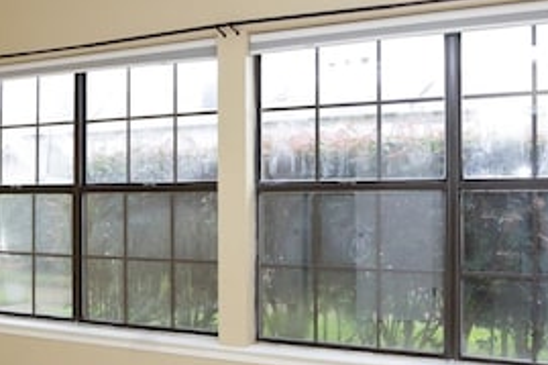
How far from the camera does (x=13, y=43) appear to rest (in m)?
3.70

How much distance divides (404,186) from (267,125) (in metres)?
0.76

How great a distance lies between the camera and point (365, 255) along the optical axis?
9.95 ft

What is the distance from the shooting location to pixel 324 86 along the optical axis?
3.09m

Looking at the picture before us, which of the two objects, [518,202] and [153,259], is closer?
[518,202]

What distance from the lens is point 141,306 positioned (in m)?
3.51

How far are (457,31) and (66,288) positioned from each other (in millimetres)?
2633

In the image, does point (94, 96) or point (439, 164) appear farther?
point (94, 96)

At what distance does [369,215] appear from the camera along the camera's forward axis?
302 centimetres

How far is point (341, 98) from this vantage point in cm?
306

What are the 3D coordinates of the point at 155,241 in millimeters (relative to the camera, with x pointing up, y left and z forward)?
(-337, 681, 3483)

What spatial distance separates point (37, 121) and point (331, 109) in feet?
6.32

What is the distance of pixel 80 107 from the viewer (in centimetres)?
367

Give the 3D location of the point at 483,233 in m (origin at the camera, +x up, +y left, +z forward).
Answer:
(-0.23, -0.93, 2.84)

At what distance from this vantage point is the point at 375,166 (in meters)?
3.01

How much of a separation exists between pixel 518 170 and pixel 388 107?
0.64 metres

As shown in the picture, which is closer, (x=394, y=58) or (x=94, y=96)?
(x=394, y=58)

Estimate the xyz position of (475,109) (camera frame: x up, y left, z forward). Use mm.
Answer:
(328, -894, 2851)

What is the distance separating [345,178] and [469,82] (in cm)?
71

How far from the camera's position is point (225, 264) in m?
3.17

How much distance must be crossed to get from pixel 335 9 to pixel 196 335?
184cm
